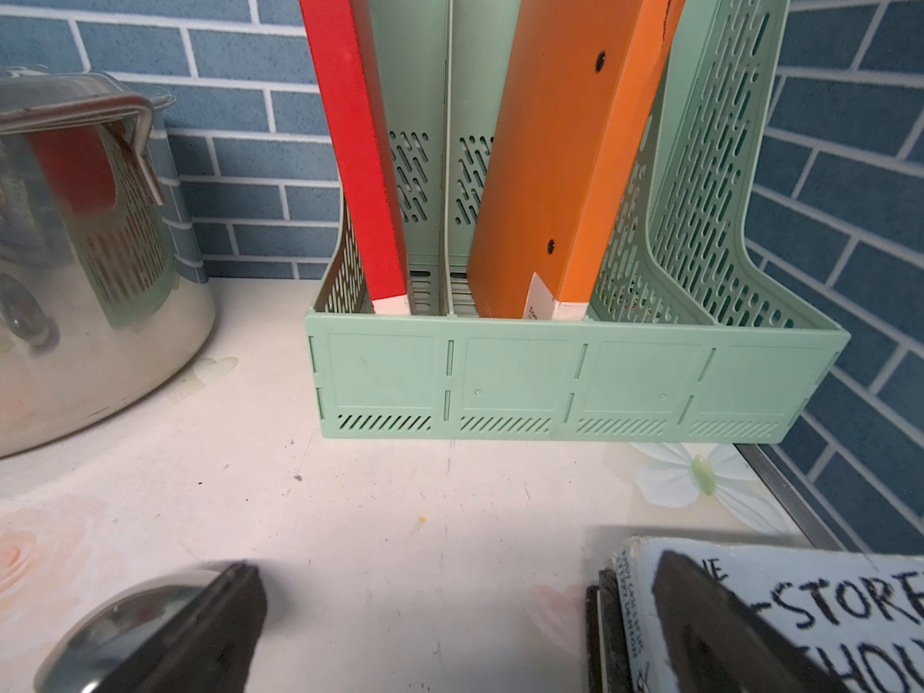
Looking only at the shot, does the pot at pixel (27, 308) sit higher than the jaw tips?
Yes
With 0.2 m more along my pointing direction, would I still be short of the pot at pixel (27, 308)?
No
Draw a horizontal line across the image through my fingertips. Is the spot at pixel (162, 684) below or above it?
Below
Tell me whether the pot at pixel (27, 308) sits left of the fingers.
Yes
